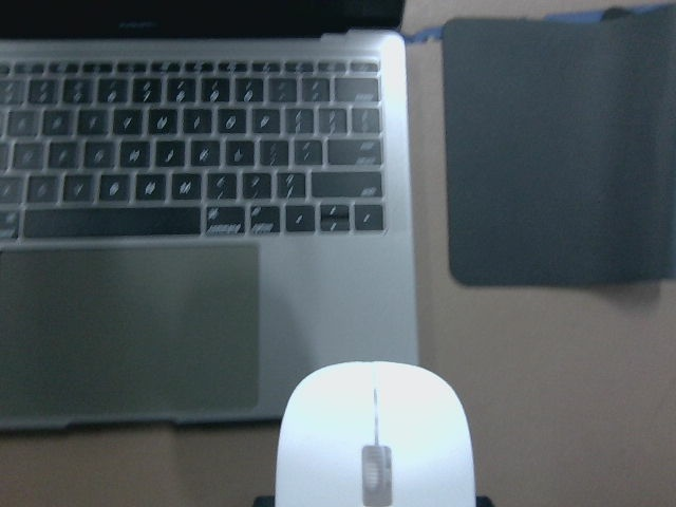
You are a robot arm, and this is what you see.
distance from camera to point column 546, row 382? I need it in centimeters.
27.4 cm
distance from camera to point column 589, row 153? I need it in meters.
0.301 m
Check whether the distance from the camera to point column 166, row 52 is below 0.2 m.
No
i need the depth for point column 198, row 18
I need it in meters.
0.291 m
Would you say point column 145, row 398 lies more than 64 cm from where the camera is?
No
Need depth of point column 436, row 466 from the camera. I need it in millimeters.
133 mm
